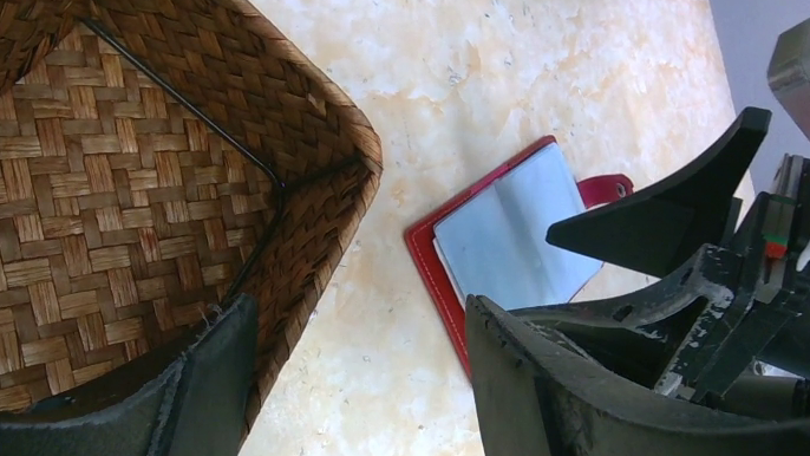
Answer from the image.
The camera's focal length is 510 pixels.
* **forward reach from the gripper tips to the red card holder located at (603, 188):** 18.3 centimeters
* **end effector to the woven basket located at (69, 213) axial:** 4.4 centimeters
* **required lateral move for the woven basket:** left
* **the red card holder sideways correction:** right 17.4 centimeters
